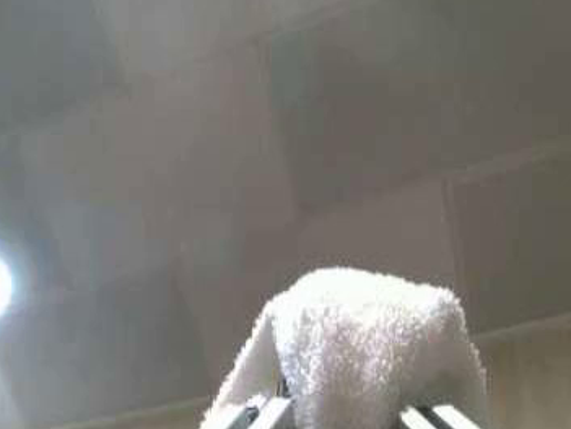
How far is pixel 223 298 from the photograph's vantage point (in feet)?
4.027

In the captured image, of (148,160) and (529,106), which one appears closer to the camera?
(529,106)

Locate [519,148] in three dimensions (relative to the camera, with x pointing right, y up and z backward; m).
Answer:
(0.448, 0.095, -0.993)

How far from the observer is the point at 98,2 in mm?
1094

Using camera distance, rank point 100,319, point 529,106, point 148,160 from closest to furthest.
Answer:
point 529,106 → point 148,160 → point 100,319

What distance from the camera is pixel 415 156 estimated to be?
104.0 centimetres

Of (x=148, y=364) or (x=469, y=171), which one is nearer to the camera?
(x=469, y=171)

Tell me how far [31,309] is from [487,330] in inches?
43.64

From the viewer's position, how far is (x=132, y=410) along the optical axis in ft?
4.549

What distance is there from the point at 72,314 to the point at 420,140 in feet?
2.981

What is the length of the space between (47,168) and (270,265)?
54.5 cm

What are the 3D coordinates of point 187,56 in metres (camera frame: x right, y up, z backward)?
(-0.199, 0.243, -1.085)

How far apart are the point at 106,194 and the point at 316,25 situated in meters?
0.565

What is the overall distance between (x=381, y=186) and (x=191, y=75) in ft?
1.400

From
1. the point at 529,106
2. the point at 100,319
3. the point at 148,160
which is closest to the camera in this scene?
the point at 529,106

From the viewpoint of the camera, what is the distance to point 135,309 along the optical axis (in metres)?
1.291

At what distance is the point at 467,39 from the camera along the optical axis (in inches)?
37.77

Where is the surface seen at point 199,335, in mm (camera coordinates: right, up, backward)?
(-207, -218, -1272)

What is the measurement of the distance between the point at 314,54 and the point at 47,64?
0.587 meters

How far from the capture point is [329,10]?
0.999 m

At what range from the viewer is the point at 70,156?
121.2 centimetres

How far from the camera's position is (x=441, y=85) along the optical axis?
991 millimetres

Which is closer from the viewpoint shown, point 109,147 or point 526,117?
point 526,117
